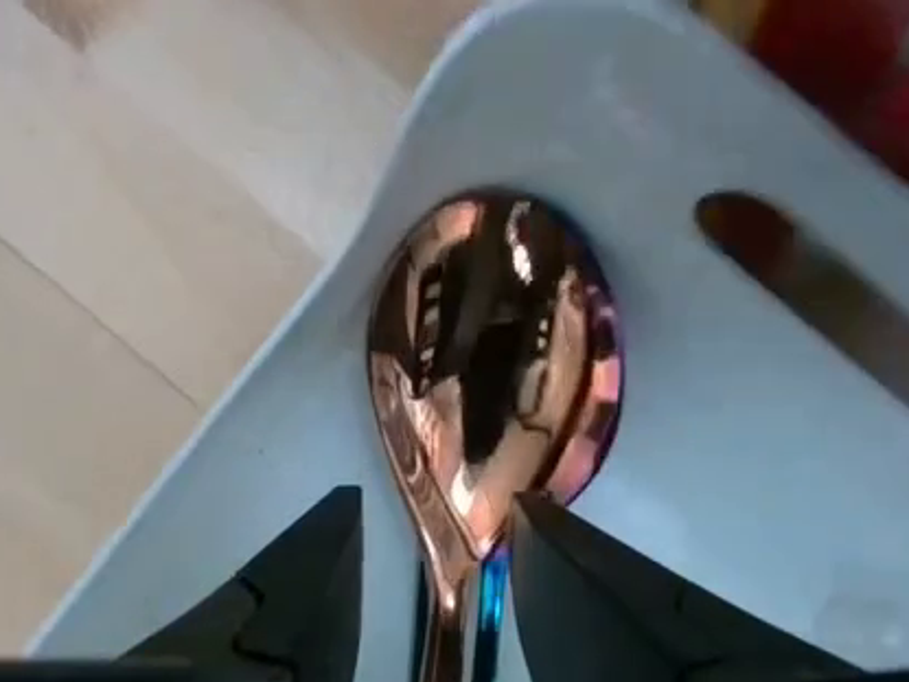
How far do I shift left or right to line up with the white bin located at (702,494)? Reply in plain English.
It's 0.062 m right.
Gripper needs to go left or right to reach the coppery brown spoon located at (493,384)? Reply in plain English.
Should be right.
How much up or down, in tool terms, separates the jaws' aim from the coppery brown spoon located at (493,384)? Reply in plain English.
I'd say 0.009 m up.
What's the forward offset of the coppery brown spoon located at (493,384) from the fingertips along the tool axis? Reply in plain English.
The coppery brown spoon located at (493,384) is 0.036 m ahead.
